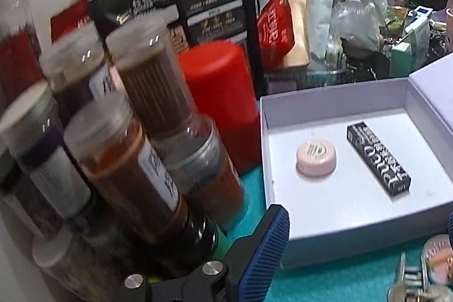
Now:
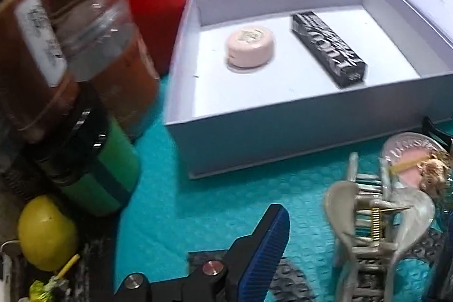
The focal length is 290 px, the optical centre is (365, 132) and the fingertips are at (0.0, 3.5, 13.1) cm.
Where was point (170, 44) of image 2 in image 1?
[247, 152]
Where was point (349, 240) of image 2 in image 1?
out of view
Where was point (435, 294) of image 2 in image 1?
out of view
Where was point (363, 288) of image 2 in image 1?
out of view
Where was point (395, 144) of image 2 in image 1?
[432, 244]
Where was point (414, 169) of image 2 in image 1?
[445, 262]
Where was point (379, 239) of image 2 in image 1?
out of view
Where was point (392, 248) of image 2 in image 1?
out of view
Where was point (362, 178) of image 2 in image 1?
[408, 270]
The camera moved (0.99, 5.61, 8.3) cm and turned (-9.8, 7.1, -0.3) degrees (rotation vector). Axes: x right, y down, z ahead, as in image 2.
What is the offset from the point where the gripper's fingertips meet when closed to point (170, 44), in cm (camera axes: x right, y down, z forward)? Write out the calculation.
Same point in image 1: (247, 152)
Lens distortion: too large to triangulate
Depth by eye: about 23.5 cm
Right of the camera: about -19.8 cm
Down from the camera: about -8.9 cm
Offset = (right, down, depth) - fingertips = (-19.8, -8.9, 23.5) - (0.0, 3.5, 13.1) = (-19.8, -12.4, 10.4) cm
Would the fingertips close on that exact spot? no
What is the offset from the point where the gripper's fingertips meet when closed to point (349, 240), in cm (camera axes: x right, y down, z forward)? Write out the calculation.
Same point in image 1: out of view, so can't triangulate
Depth by eye: about 12.3 cm
Right of the camera: about -0.7 cm
Down from the camera: about 4.8 cm
Offset = (right, down, depth) - fingertips = (-0.7, 4.8, 12.3) - (0.0, 3.5, 13.1) = (-0.7, 1.3, -0.8) cm
Would the fingertips close on that exact spot? maybe
